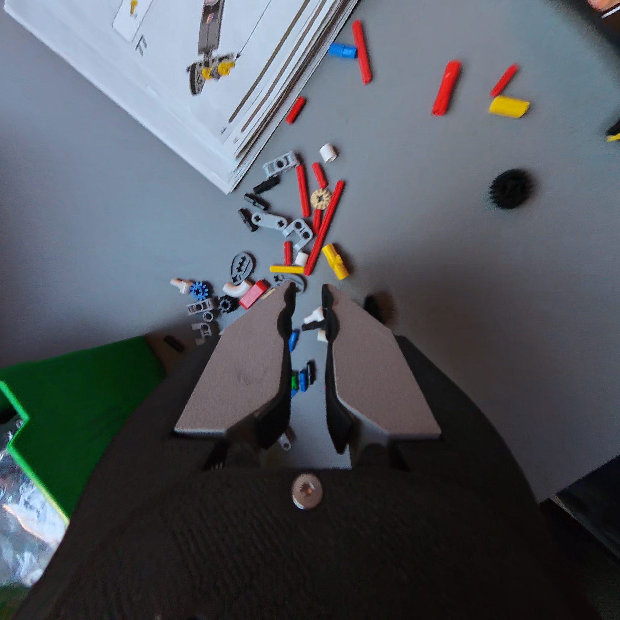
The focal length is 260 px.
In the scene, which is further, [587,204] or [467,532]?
[587,204]

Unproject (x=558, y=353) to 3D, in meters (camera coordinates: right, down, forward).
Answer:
(0.161, 0.028, 0.169)

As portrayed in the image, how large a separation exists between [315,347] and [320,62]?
0.179 metres

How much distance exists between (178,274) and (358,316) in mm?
149

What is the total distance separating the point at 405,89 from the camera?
15.2cm

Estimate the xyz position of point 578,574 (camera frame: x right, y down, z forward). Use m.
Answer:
(0.211, 0.209, 0.205)

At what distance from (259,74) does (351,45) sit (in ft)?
0.183

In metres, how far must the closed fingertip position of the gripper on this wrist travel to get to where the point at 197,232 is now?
0.095

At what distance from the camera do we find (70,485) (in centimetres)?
11.6

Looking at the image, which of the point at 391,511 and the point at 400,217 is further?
the point at 400,217

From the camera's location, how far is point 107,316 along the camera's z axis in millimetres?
206

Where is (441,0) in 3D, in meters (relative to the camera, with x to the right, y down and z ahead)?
(0.072, -0.169, 0.142)

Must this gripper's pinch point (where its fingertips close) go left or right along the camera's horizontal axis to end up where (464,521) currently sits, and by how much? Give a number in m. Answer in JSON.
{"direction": "right", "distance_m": 0.028}

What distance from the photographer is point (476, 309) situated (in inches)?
6.71

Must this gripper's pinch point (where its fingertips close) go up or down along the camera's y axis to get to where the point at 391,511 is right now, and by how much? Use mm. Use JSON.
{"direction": "down", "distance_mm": 52}

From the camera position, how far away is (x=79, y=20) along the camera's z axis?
16.5cm

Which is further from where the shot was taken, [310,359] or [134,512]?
[310,359]

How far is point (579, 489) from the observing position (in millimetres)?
206

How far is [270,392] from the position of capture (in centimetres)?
7.4

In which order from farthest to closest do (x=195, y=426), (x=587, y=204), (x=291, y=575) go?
(x=587, y=204)
(x=195, y=426)
(x=291, y=575)

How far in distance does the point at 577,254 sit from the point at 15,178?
387mm

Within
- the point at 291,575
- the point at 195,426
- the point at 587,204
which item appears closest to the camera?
the point at 291,575

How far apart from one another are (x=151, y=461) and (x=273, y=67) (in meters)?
0.198

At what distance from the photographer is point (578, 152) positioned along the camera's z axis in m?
0.147

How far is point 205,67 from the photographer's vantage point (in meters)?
0.158

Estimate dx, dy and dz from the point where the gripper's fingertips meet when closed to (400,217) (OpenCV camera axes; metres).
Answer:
(0.058, -0.044, 0.014)

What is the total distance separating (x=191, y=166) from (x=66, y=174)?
0.316ft
